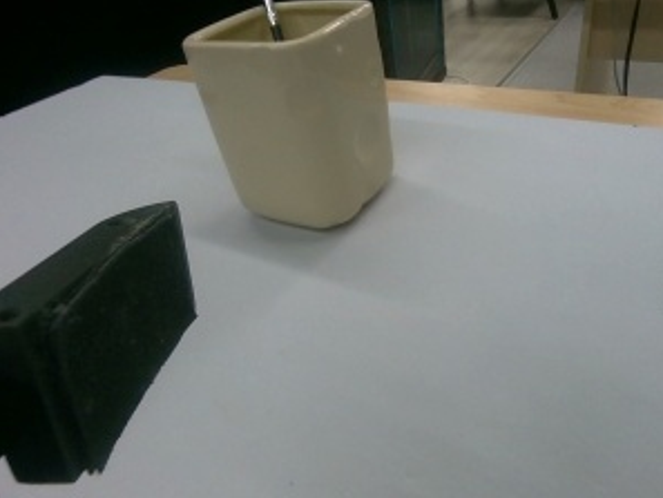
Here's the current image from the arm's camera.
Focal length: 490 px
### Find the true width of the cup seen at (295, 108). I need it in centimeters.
Approx. 9.6 centimeters.

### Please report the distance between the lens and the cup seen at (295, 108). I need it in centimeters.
Approx. 22.9 centimeters.

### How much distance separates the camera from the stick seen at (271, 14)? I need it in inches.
Approx. 11.0 inches.

